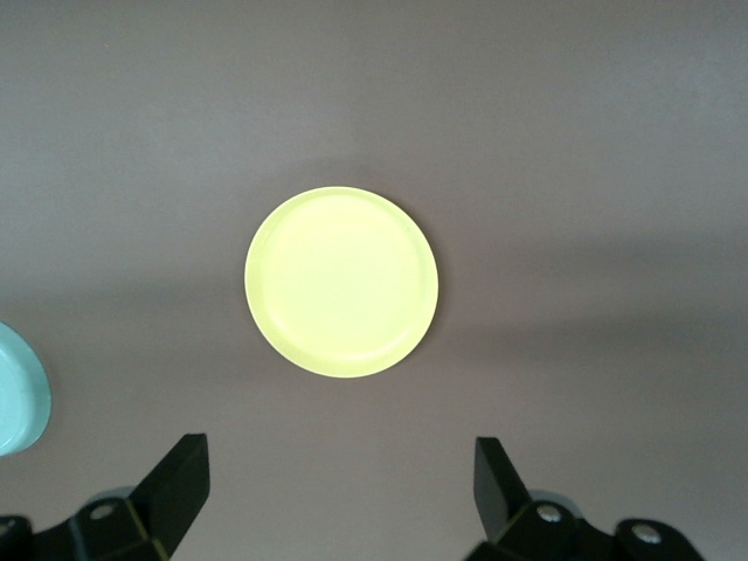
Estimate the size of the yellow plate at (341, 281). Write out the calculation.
True span ~ 18.5 cm
Edges: (246, 282), (437, 282)
Span in the image = 437 - 246 = 191 px
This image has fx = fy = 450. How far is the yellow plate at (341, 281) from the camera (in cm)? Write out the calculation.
Depth = focal length * true span / span in the image = 450 * 18.5 / 191 = 43.6 cm
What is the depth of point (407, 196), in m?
0.420
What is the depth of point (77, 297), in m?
0.485
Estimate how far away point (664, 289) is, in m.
0.411
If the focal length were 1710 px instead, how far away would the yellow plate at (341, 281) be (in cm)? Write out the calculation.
Depth = focal length * true span / span in the image = 1710 * 18.5 / 191 = 165.6 cm
